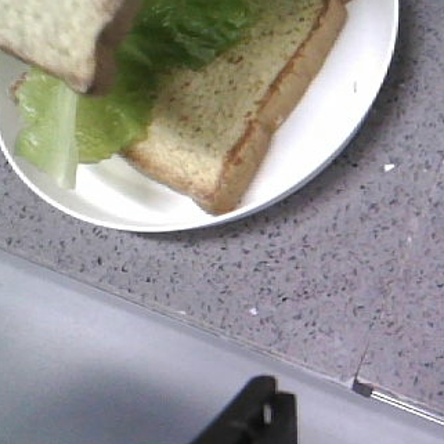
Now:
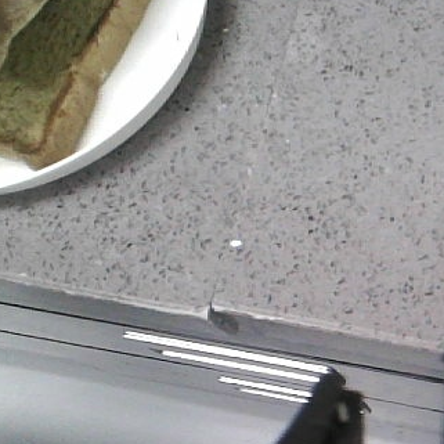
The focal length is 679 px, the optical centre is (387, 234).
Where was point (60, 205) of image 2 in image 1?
[223, 247]
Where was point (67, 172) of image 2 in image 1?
[235, 218]
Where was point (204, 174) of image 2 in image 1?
[364, 237]
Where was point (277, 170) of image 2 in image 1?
[437, 244]
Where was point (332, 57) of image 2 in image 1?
out of view
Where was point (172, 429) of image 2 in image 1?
hidden
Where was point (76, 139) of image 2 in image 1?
[247, 184]
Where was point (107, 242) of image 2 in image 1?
[263, 293]
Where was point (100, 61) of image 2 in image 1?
[278, 109]
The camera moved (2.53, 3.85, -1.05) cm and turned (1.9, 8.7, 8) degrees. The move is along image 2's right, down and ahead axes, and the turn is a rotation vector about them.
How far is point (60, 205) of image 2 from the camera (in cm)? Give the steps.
Same point in image 1: (223, 247)
Lens distortion: small
Without the rotation = (223, 247) rotated by (-1.9, -8.7, -8) degrees = (114, 302)
Disparity in y = 302 - 205 = 97 px
Pixels from centre = 302 - 234 = 68 px
Depth = (focal length · move down - pixels from centre · move ahead) / disparity = (679 · 3.85 - 68 · (-1.05)) / 97 = (2614.15 - (-71.4)) / 97 = 2685.55 / 97 = 27.7 cm
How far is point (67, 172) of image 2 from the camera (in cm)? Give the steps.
Same point in image 1: (235, 218)
Lens distortion: small
Without the rotation = (235, 218) rotated by (-1.9, -8.7, -8) degrees = (123, 270)
Disparity in y = 270 - 172 = 98 px
Pixels from centre = 270 - 234 = 36 px
Depth = (focal length · move down - pixels from centre · move ahead) / disparity = (679 · 3.85 - 36 · (-1.05)) / 98 = (2614.15 - (-37.8)) / 98 = 2651.95 / 98 = 27.1 cm
